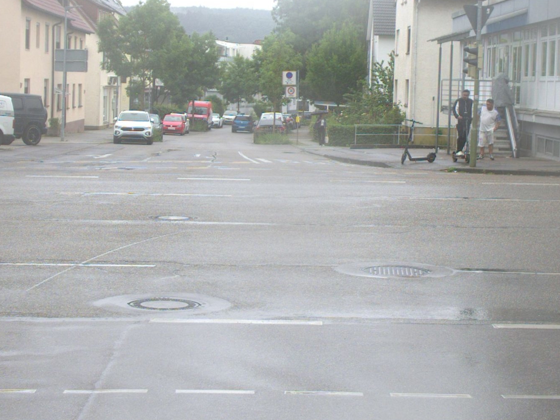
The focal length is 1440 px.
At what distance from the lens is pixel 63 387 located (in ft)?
31.9

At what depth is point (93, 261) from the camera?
16.6 meters

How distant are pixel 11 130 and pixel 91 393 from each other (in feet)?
129

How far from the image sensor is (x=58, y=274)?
15327 millimetres

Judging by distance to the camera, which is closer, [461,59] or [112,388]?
[112,388]

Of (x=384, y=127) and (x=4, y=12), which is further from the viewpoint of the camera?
(x=384, y=127)

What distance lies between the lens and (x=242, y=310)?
13339 mm

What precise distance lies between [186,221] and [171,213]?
992 millimetres

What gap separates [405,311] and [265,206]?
10123 millimetres

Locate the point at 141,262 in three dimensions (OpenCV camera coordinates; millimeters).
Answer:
(-1627, 608, 16843)

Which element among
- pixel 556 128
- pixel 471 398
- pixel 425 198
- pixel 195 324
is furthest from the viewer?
pixel 556 128

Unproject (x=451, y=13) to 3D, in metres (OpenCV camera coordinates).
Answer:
(8.82, -10.01, 74.27)

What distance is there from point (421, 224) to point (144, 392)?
1219 centimetres

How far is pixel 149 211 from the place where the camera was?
22054mm

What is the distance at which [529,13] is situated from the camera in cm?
4355

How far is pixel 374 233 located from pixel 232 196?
5421 mm

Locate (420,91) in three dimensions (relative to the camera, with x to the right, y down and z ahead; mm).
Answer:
(7497, -6270, 77062)

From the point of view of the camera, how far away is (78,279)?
1510 cm

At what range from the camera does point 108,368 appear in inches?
411

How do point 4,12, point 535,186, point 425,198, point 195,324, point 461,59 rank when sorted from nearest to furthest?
point 195,324 < point 425,198 < point 535,186 < point 4,12 < point 461,59

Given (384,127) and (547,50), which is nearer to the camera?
(547,50)

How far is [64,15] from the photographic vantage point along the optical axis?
75.9 metres

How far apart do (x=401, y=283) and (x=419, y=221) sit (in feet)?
21.0
